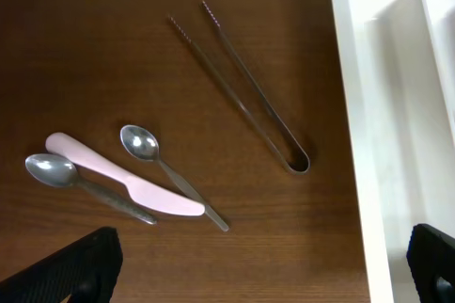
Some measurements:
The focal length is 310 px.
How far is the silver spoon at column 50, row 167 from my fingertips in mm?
Approximately 275 mm.

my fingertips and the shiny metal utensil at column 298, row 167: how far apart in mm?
Approximately 211 mm.

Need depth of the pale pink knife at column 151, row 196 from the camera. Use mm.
Approximately 291 mm.

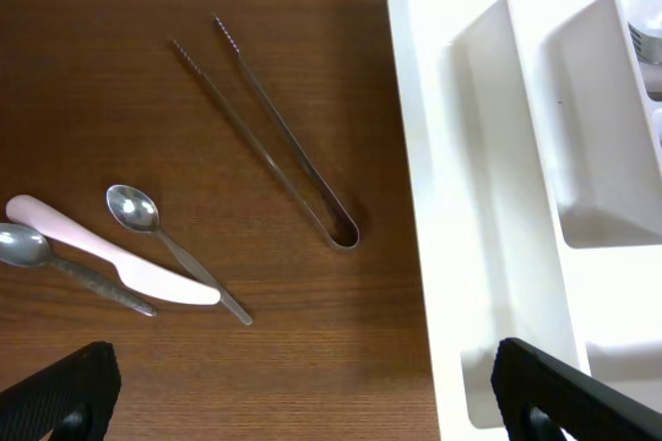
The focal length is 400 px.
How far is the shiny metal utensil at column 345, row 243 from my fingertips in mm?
Approximately 207 mm.

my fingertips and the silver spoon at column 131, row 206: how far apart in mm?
Approximately 229 mm.

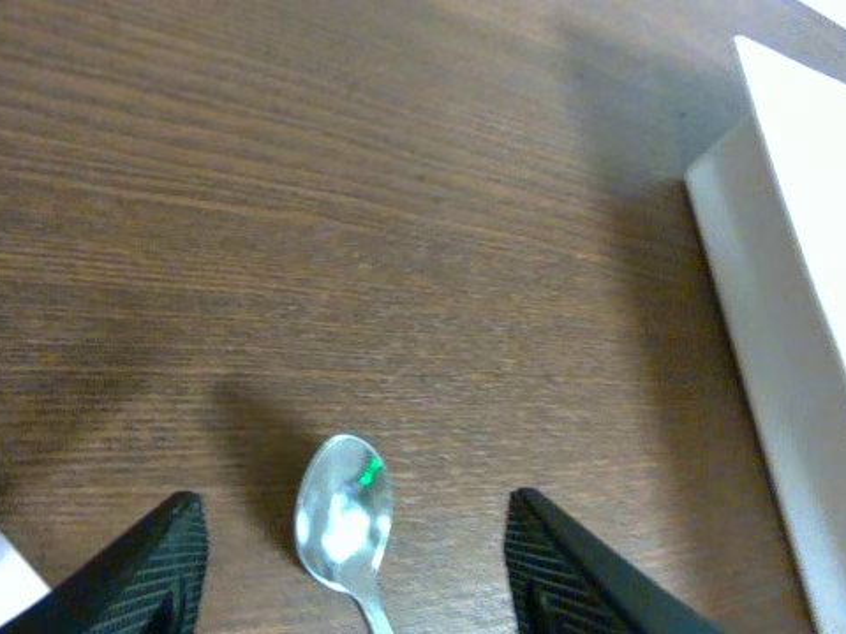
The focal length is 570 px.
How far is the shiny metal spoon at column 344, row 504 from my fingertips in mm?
Approximately 41 mm.

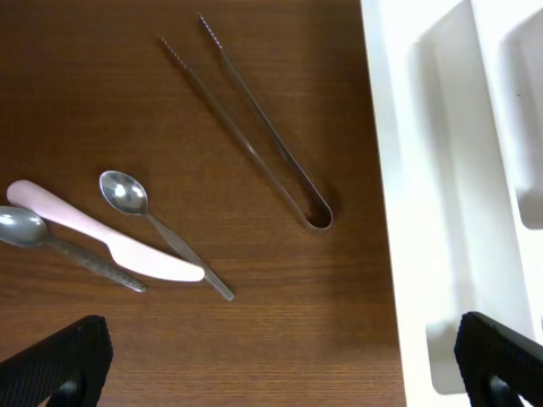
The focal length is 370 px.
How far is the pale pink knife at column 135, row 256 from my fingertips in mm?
Approximately 224 mm.

